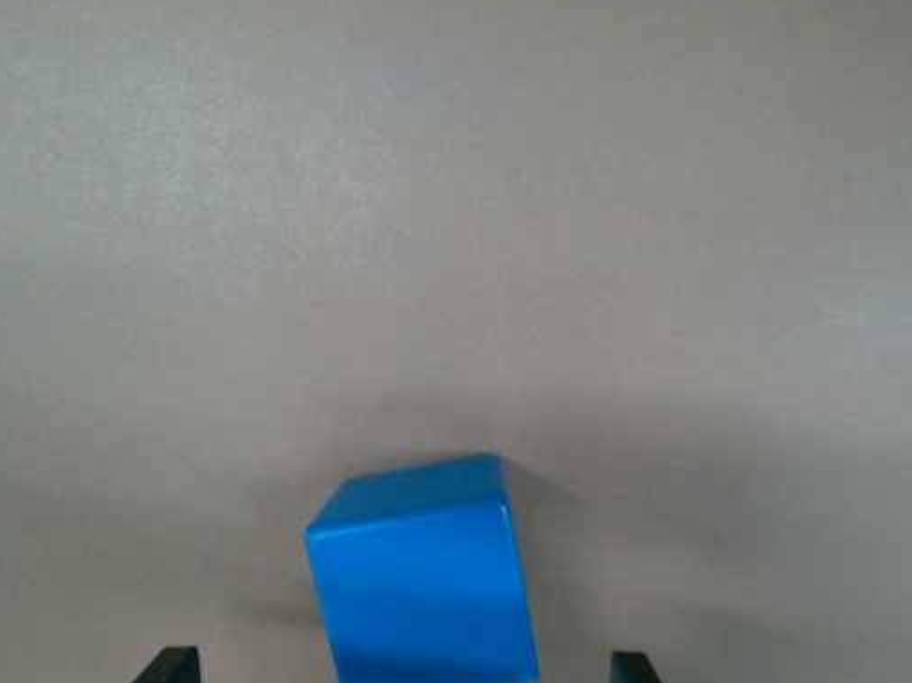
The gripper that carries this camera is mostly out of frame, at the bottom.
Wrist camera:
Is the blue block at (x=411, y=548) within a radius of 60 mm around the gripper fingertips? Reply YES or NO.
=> YES.
